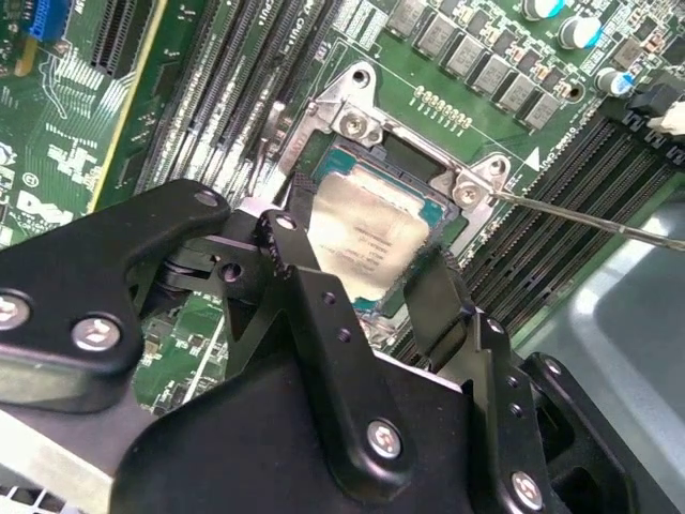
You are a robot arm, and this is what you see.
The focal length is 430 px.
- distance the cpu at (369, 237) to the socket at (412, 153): 32 mm.
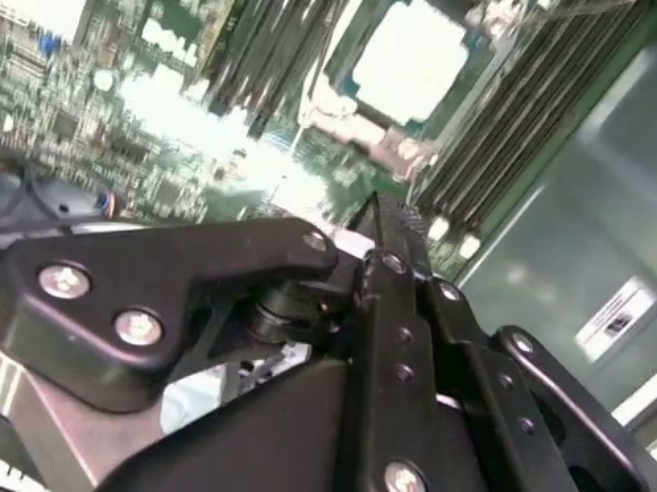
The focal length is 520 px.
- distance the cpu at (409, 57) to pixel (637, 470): 198 mm.
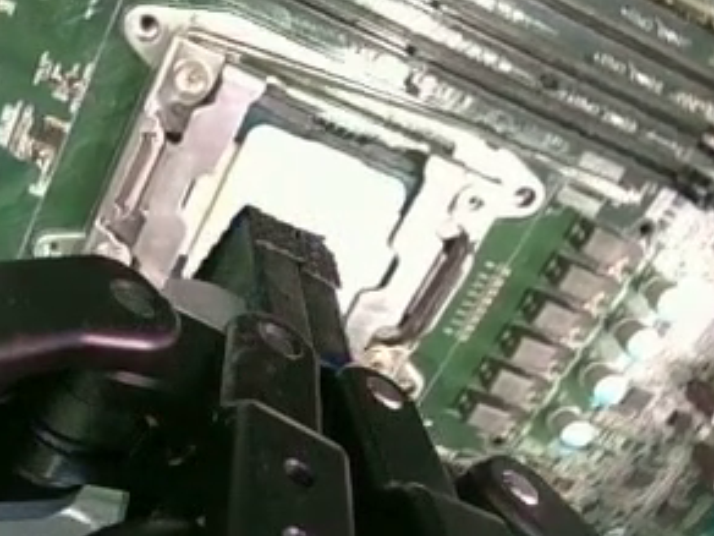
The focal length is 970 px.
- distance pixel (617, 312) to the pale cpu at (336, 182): 84 mm.
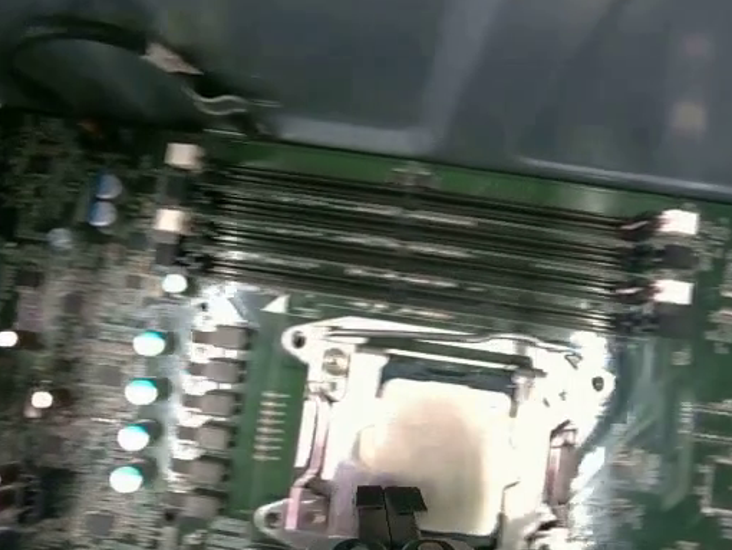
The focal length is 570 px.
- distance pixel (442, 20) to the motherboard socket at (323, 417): 115 mm.
